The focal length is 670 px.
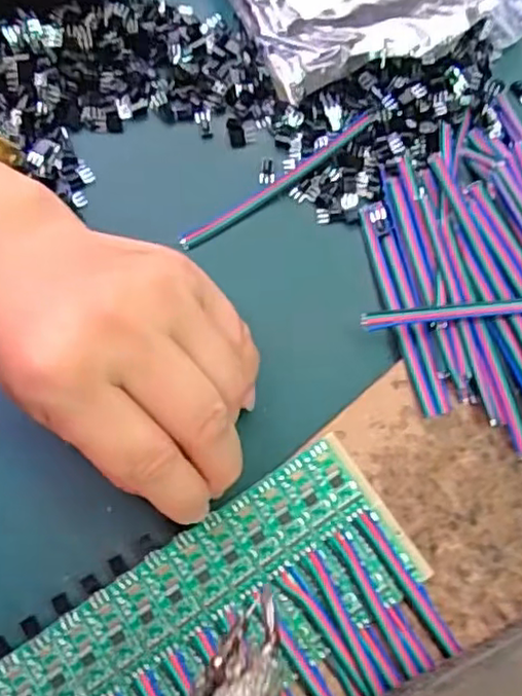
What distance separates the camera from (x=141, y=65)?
1.033 feet

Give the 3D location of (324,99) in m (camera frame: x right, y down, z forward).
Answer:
(0.029, -0.110, 0.303)

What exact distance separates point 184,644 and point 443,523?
0.10 m

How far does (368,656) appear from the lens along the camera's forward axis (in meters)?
0.23

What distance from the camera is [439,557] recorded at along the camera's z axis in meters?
0.24

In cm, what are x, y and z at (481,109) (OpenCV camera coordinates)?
(10.2, -10.8, 30.8)

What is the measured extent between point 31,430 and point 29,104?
144mm

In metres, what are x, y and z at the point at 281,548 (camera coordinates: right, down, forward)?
(0.008, 0.075, 0.244)

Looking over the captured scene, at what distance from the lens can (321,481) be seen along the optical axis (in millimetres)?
251

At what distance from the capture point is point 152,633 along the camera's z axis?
23.5cm

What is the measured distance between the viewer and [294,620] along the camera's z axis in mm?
236

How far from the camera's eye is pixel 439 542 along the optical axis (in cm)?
24.5

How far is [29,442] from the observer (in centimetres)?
26.4

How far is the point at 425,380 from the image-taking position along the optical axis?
262 millimetres

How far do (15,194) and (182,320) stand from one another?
8.6cm

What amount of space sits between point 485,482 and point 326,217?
0.13 metres
